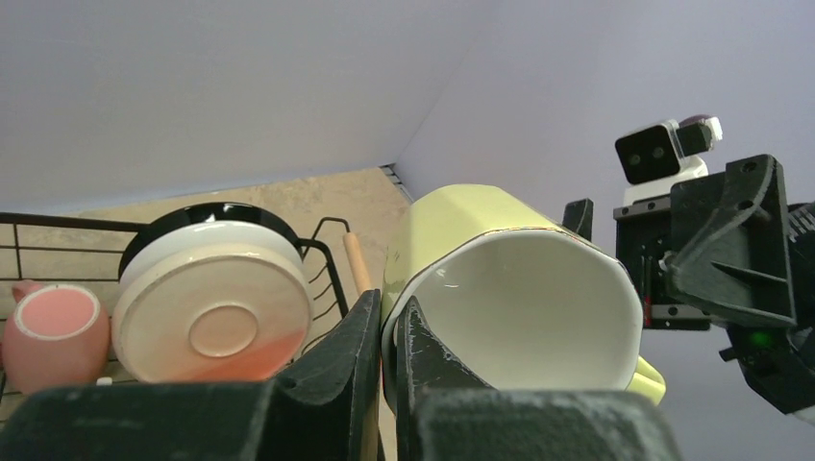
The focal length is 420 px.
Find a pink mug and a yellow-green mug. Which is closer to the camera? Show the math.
Pink mug: pixel (58, 324), depth ≈ 36.2 cm
Yellow-green mug: pixel (528, 297), depth ≈ 16.2 cm
Compare the depths: 16.2 < 36.2
Closer to the camera: yellow-green mug
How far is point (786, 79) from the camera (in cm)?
57.5
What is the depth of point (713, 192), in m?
0.267
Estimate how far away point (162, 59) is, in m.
0.502
